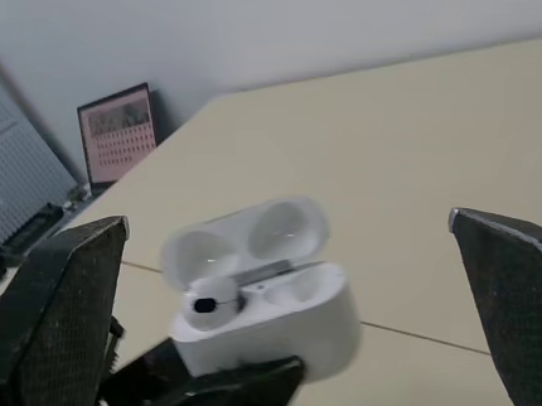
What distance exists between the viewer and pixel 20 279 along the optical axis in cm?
6.9

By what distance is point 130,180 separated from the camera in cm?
73.6

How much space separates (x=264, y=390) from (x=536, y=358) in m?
0.07

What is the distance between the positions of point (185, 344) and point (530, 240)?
9.1 centimetres

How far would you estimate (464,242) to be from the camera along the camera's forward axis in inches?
3.94

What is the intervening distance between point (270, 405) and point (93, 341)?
6.7cm

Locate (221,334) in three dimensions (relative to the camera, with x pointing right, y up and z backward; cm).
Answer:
(-1.3, -3.5, -13.3)

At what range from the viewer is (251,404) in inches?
5.14

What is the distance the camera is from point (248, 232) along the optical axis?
148 mm

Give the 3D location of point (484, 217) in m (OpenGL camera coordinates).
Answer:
(0.040, -0.003, -0.094)

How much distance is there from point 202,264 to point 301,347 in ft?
0.12

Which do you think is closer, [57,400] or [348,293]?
[57,400]

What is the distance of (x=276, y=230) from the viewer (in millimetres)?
151

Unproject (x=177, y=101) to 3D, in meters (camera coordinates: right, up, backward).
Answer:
(-0.200, 0.216, -1.026)

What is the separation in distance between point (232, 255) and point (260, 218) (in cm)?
1.4

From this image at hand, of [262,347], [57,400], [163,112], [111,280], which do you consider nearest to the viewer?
[57,400]

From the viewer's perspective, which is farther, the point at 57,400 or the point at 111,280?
the point at 111,280

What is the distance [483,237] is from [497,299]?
0.037 feet

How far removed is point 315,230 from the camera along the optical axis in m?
0.15

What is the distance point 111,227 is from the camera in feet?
0.32

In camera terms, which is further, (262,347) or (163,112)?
(163,112)

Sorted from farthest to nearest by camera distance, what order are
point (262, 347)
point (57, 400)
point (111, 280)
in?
point (262, 347) > point (111, 280) > point (57, 400)

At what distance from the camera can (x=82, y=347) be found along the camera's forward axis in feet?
0.25
